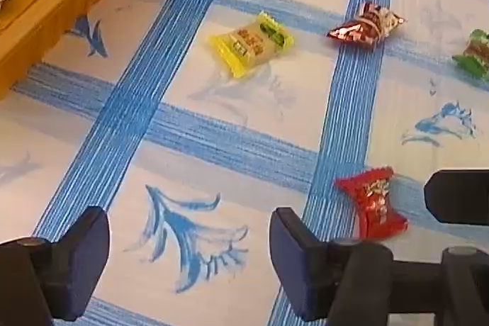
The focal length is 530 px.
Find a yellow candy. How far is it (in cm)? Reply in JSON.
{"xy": [252, 43], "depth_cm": 30.3}
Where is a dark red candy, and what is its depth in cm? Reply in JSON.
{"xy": [368, 25], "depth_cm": 31.3}
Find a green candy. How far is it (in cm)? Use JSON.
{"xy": [479, 54], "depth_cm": 30.9}
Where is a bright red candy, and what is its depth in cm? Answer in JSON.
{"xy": [373, 203], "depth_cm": 23.8}
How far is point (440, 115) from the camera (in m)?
0.294
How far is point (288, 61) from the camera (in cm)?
31.2
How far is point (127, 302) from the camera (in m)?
0.220
